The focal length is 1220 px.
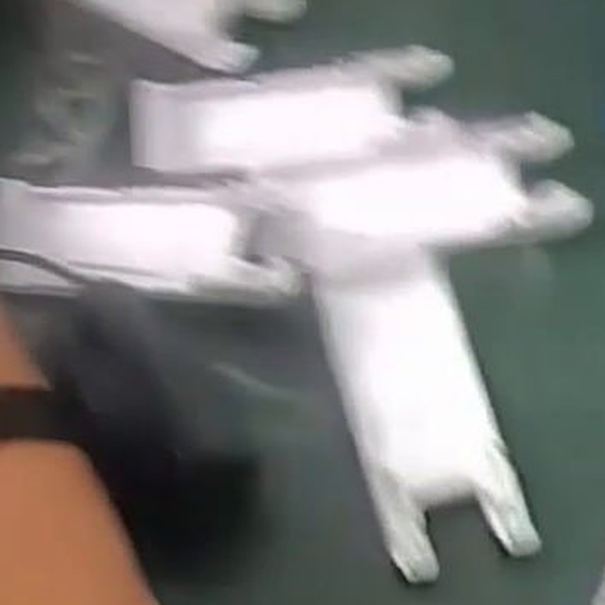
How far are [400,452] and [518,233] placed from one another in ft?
0.276

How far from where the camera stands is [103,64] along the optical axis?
1.495ft

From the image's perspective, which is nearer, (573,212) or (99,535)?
(99,535)

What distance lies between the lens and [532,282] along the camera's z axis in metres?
0.417

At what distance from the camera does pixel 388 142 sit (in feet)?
1.382

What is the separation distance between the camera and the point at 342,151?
424 mm

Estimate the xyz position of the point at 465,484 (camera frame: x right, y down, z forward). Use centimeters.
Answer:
(4.8, 5.3, 36.1)

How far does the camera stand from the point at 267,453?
37.2 cm

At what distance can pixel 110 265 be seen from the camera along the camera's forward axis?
399 mm

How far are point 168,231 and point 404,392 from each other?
9.5 centimetres

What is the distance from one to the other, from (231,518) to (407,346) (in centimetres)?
7.6

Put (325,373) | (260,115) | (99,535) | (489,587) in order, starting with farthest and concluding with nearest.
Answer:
(260,115) → (325,373) → (489,587) → (99,535)

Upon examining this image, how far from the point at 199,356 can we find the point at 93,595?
10.6 centimetres

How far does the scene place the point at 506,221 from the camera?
1.308 feet

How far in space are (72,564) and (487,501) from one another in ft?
0.396

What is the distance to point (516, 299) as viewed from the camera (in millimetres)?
422

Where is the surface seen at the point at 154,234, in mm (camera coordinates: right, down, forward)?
(-48, -22, 405)

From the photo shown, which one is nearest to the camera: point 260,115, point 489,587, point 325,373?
point 489,587

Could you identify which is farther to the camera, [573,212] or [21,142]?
[21,142]

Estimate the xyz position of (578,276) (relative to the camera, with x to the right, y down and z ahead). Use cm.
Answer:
(9.3, -0.9, 40.9)

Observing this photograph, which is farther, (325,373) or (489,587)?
(325,373)

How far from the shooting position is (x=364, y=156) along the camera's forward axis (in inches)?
16.56
